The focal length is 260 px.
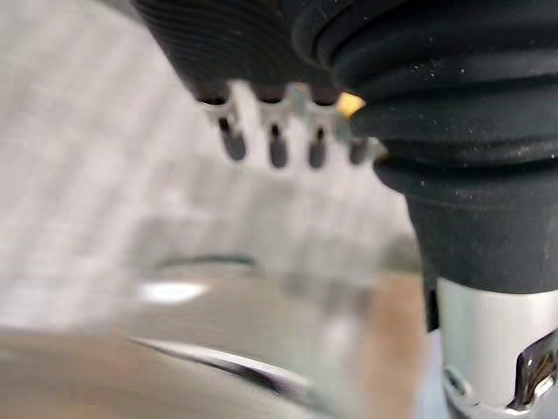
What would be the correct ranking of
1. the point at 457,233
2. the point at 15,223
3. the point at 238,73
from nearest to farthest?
1. the point at 457,233
2. the point at 238,73
3. the point at 15,223

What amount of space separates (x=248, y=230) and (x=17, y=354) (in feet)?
1.33

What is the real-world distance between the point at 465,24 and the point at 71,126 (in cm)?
59.4

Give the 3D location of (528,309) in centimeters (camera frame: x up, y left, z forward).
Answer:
(-2.4, -6.3, 6.9)

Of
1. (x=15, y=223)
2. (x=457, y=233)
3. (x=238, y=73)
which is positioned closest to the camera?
(x=457, y=233)

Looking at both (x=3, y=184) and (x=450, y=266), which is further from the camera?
(x=3, y=184)

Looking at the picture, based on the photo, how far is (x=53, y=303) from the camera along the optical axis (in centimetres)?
42.6

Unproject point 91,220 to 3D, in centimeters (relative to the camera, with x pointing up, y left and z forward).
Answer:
(-0.4, 33.4, 45.4)

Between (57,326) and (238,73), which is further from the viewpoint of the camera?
(57,326)

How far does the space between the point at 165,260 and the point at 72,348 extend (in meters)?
0.35

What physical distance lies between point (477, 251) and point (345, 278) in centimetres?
54.5

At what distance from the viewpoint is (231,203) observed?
529 mm

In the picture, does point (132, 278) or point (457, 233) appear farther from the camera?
point (132, 278)

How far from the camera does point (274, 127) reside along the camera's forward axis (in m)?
0.17

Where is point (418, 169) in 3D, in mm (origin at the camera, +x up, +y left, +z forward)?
(12, -33, 67)

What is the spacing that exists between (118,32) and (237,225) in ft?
1.40

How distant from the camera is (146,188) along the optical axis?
1.589ft

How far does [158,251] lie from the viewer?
18.85 inches

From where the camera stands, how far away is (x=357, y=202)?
622 millimetres

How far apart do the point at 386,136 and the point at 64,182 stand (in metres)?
0.56

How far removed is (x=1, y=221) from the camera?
41.7cm

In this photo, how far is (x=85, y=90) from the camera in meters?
0.47

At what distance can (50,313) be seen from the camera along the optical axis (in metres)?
0.42
